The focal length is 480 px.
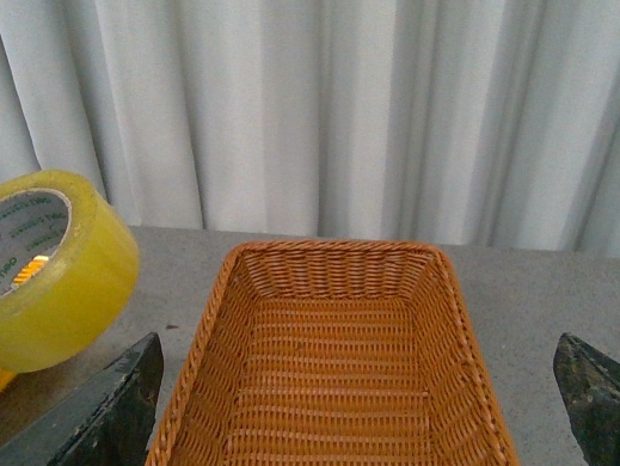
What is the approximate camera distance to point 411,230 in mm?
715

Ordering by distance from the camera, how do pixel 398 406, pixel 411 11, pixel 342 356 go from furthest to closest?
pixel 411 11 → pixel 342 356 → pixel 398 406

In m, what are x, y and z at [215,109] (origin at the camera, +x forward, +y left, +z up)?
(0.632, 0.125, 0.164)

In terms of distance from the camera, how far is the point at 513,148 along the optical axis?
2.098 ft

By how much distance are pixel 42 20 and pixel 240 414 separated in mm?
518

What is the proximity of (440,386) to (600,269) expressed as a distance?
1.157 ft

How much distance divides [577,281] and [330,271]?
0.320m

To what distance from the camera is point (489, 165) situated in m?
0.626

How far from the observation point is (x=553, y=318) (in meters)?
0.533

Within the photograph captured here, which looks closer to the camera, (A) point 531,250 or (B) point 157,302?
(B) point 157,302

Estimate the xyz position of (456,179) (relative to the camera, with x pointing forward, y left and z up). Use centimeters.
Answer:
(64.0, -19.7, 7.2)

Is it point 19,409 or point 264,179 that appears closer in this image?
point 19,409

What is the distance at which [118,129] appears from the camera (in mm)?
651

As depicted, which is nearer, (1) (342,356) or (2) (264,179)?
(1) (342,356)

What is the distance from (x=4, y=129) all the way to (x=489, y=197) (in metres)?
0.684

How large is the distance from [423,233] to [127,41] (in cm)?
47.4

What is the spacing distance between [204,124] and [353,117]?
0.202m

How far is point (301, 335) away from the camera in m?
0.495

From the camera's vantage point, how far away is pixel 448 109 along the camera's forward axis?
60.4cm

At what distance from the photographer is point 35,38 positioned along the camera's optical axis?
0.578 m

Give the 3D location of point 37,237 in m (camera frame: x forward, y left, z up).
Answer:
(0.309, 0.178, -0.003)

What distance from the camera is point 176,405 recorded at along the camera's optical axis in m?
0.350

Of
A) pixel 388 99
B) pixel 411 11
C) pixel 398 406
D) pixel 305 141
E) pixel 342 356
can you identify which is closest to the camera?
pixel 398 406
